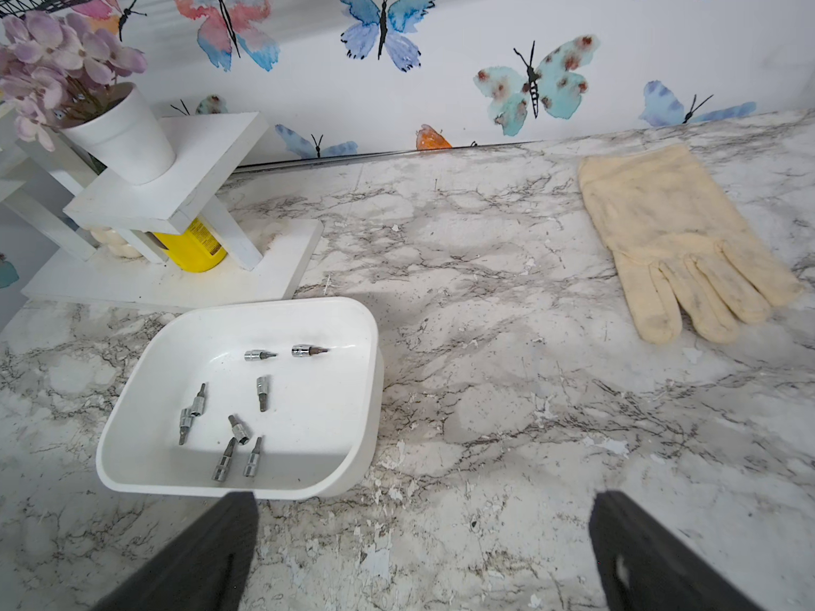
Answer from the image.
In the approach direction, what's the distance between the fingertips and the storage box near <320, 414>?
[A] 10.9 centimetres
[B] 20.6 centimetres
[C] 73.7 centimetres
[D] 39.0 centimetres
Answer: B
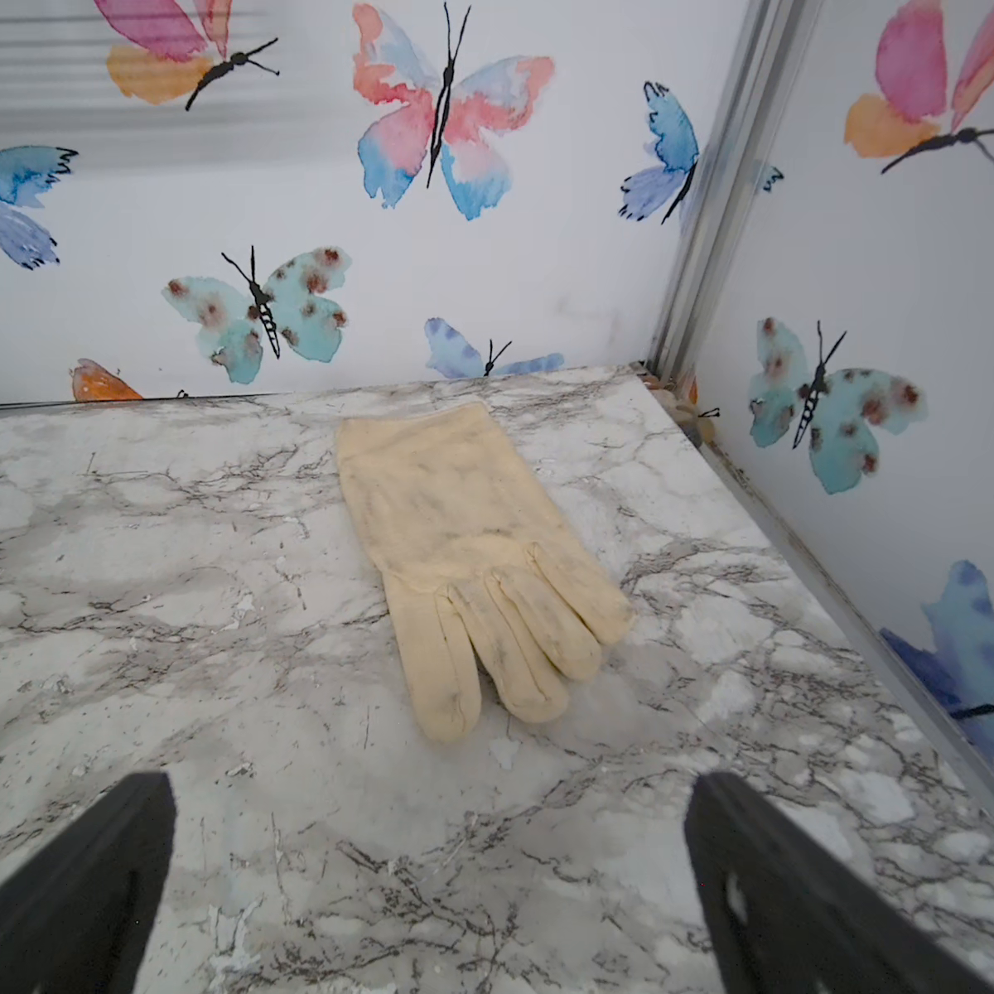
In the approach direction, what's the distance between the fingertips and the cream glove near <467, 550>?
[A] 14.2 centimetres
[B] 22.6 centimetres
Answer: B
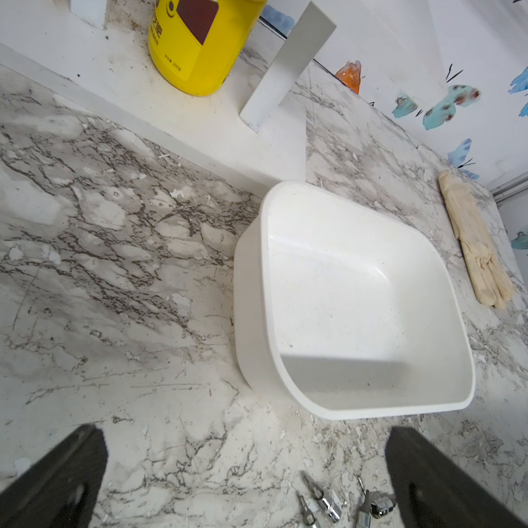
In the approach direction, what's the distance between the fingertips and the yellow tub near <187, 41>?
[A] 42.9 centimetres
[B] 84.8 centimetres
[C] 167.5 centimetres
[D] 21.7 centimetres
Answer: D
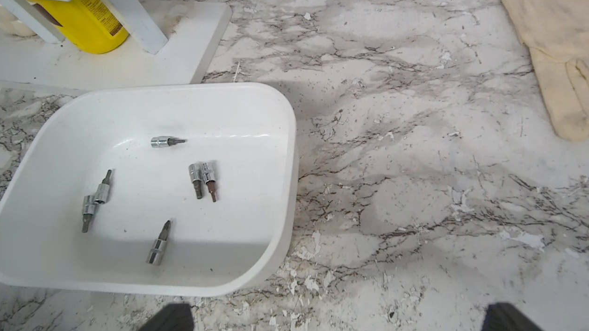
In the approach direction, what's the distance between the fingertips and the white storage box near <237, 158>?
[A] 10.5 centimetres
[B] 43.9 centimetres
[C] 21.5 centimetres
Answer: C
